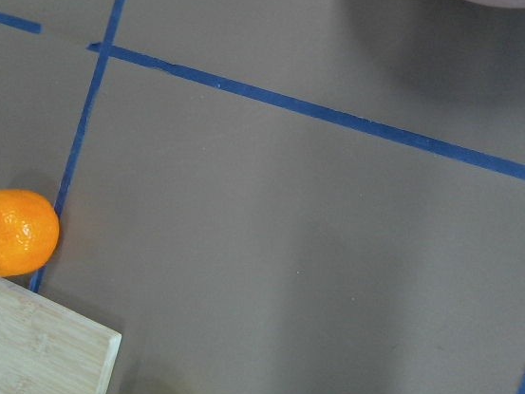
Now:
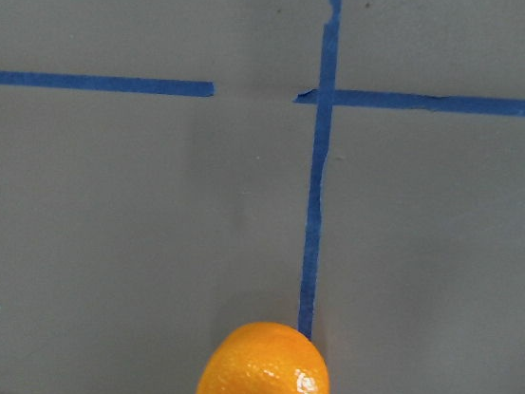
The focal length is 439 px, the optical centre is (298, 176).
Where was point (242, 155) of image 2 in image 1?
[48, 78]
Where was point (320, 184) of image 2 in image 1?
[89, 108]
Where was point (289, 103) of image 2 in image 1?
[83, 48]
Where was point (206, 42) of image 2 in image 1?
out of view
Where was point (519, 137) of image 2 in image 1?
[214, 102]
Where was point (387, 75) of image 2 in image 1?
[145, 42]
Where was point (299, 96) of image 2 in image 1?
[90, 45]
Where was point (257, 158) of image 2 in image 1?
[56, 82]
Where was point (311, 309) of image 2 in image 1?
[66, 193]
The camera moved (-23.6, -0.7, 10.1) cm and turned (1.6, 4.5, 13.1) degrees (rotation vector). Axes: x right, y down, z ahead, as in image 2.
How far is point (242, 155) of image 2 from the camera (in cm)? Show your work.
In image 1: (48, 78)
Lens distortion: small
With the camera's turn undone = (48, 78) rotated by (-1.6, -4.5, -13.1) degrees = (-14, 152)
Shift in x = -14 - 242 = -256 px
Pixels from centre = -14 - 298 = -312 px
Depth = (focal length * move right - pixels from centre * move ahead) / shift = (439 * (-23.6) - (-312) * 10.1) / (-256) = (-10360.4 - (-3151.2)) / (-256) = -7209.2 / (-256) = 28.2 cm
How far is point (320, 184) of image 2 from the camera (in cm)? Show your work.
In image 1: (89, 108)
Lens distortion: small
With the camera's turn undone = (89, 108) rotated by (-1.6, -4.5, -13.1) degrees = (37, 173)
Shift in x = 37 - 320 = -283 px
Pixels from centre = 37 - 298 = -261 px
Depth = (focal length * move right - pixels from centre * move ahead) / shift = (439 * (-23.6) - (-261) * 10.1) / (-283) = (-10360.4 - (-2636.1)) / (-283) = -7724.3 / (-283) = 27.3 cm
